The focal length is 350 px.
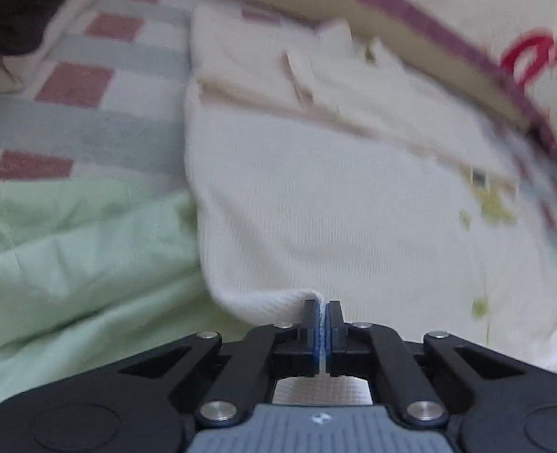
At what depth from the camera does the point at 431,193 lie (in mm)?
382

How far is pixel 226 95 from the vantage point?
35.5 centimetres

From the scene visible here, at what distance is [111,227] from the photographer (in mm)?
192

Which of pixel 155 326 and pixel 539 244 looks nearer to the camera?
pixel 155 326

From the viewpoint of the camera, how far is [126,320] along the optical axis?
17.4 cm

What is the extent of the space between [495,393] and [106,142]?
1.020 ft

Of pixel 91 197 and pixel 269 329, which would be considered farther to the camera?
pixel 91 197

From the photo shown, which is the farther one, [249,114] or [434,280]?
[249,114]

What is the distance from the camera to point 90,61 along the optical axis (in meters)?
0.320

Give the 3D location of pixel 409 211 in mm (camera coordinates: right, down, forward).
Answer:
(130, -15, 337)

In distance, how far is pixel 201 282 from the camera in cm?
19.8

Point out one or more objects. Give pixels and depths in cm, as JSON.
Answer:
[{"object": "paler sleeve", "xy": [362, 91], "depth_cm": 44.9}]

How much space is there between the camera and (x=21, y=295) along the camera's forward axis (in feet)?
0.474

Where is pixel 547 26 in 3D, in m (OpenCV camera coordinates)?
(0.610, -0.479, 0.543)

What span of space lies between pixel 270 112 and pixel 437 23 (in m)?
0.498

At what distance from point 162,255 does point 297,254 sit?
0.096 m

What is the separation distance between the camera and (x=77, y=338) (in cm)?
15.9

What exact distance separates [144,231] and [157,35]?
12.76 inches
